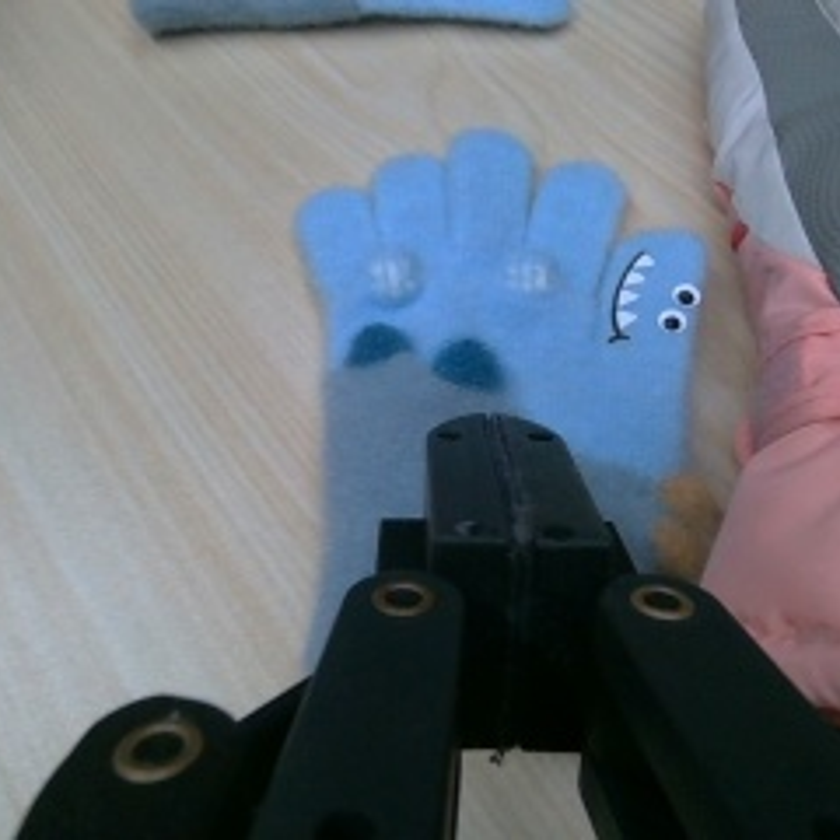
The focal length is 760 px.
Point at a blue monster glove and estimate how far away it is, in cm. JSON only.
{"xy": [498, 313], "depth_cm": 16.8}
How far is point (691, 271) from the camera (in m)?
0.170
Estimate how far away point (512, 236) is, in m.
0.176
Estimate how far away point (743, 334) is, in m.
0.163
